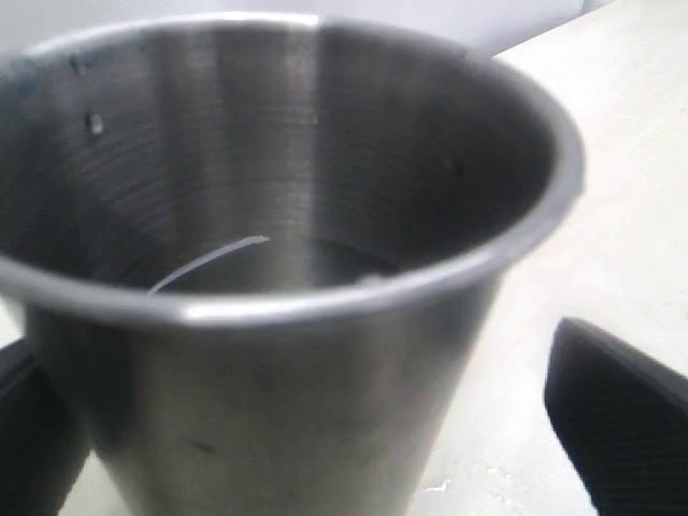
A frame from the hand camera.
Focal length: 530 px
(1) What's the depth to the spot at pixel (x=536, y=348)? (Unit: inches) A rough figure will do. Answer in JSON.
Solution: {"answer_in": 8}
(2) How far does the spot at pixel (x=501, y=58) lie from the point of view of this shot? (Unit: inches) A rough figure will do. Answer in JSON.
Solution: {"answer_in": 18}
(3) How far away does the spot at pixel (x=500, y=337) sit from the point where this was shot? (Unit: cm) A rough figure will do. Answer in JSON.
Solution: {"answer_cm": 20}
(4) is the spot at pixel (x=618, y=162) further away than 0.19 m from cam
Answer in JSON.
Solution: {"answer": true}
